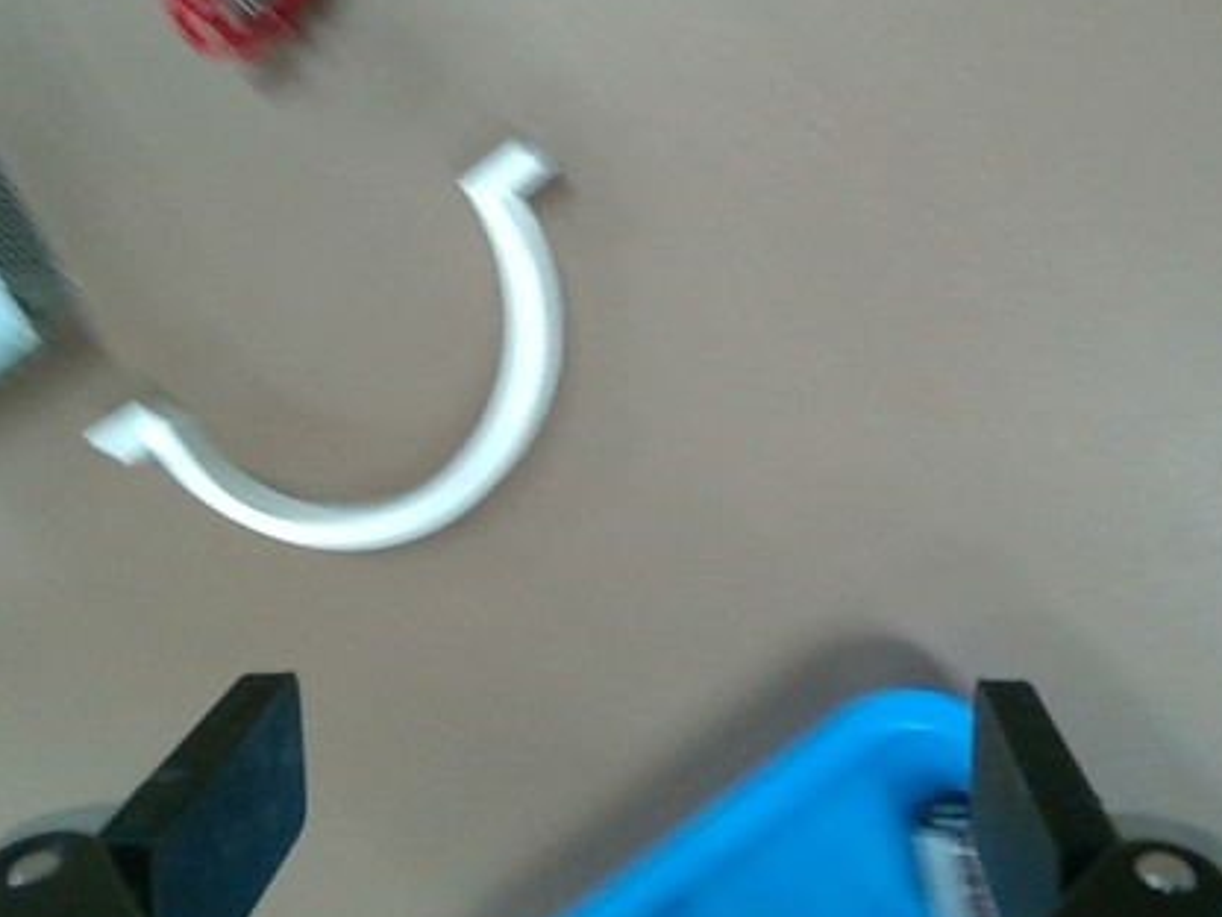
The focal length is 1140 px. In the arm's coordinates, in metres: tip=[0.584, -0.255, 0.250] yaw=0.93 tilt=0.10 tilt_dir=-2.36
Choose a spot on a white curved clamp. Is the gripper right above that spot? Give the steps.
White curved clamp: at (142, 430)
Where the gripper would land: (752, 429)
Offset right in the image ~ -0.222 m
Offset up in the image ~ 0.004 m
Image right, in the arm's axes = (cos(yaw), sin(yaw)) = (cos(0.93), sin(0.93)) = (0.598, 0.802)
Image up, in the arm's axes = (-sin(yaw), cos(yaw)) = (-0.802, 0.598)
Move = offset right * image right + offset up * image up = -0.222 * (0.598, 0.802) + 0.004 * (-0.802, 0.598) = (-0.136, -0.176) m
Goal = tip + move = (0.584, -0.255) + (-0.136, -0.176) = (0.448, -0.431) m
Distance to move = sqrt((-0.136)**2 + (-0.176)**2) = 0.222 m
Lined up (within 0.02 m)? 0.222 >= 0.02, so no
